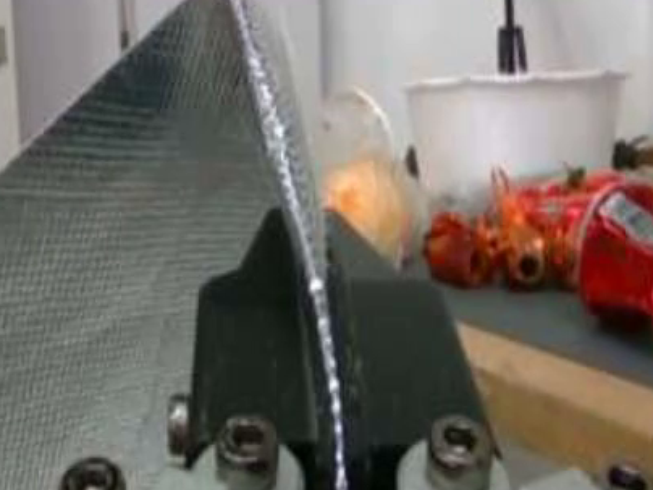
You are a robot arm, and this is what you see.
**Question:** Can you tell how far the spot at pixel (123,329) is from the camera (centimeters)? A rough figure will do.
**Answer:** The depth is 17 cm.

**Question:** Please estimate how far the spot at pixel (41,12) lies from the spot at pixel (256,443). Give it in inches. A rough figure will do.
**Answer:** I'd say 45 in.

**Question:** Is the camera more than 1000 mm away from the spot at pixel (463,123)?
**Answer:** no

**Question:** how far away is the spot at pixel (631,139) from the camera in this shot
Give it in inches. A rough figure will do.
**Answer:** Maybe 42 in.

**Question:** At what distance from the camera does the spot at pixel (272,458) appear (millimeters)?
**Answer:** The spot at pixel (272,458) sits about 94 mm away.

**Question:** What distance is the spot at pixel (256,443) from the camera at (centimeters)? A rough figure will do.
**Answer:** It's roughly 10 cm from the lens.

